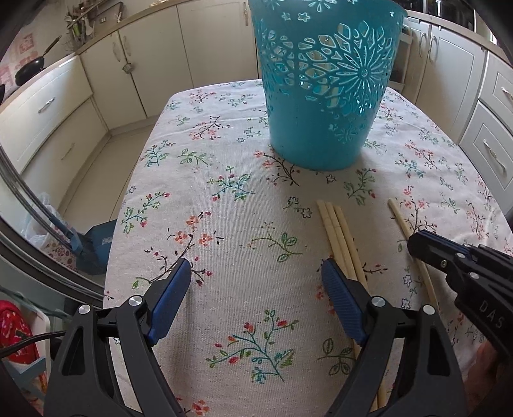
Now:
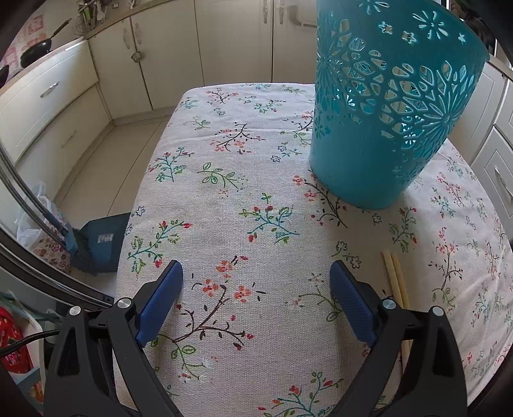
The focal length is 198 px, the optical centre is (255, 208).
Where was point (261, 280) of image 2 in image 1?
[221, 229]
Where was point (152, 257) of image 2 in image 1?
[139, 220]
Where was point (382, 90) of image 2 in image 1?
[295, 64]
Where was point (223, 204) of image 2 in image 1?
[195, 177]
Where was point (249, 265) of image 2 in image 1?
[211, 218]
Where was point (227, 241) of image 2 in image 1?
[196, 202]
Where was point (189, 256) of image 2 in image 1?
[167, 216]
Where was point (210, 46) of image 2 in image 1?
[196, 52]
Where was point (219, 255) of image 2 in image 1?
[189, 213]
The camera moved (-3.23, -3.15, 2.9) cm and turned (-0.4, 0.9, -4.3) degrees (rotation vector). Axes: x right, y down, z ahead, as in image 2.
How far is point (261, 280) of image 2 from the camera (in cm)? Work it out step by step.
In image 1: (221, 229)
Lens distortion: small
Without the rotation = (221, 229) rotated by (0.4, -0.9, 4.3) degrees = (216, 225)
Parallax in y = 225 - 280 = -55 px
Pixels from centre = 225 - 208 = 17 px
Depth = (focal length * move down - pixels from centre * move ahead) / parallax = (198 * (-3.15) - 17 * 2.9) / (-55) = (-623.7 - 49.3) / (-55) = -673 / (-55) = 12.2 cm
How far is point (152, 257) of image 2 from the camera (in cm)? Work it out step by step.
In image 1: (139, 220)
Lens distortion: too large to triangulate
Depth by eye ≈ 12.0 cm
